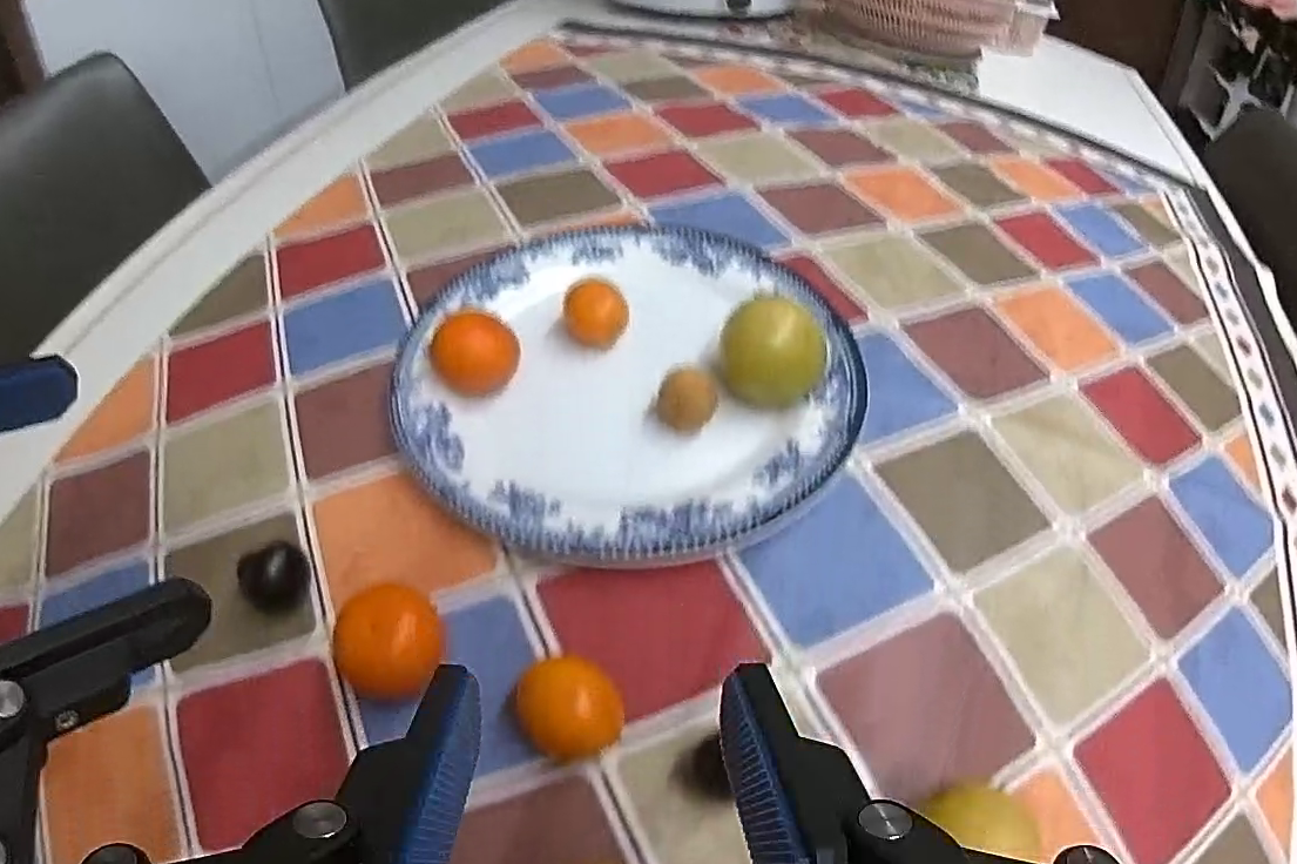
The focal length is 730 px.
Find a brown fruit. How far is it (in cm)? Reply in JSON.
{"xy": [690, 398], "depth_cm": 29.7}
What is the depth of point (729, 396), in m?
0.322
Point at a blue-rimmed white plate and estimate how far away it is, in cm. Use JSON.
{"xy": [566, 467], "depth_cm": 30.0}
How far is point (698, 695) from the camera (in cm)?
24.1
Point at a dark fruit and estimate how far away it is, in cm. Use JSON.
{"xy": [272, 579], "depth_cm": 25.2}
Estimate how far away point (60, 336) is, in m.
0.392
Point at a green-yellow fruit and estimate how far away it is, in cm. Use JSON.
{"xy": [775, 356], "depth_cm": 29.3}
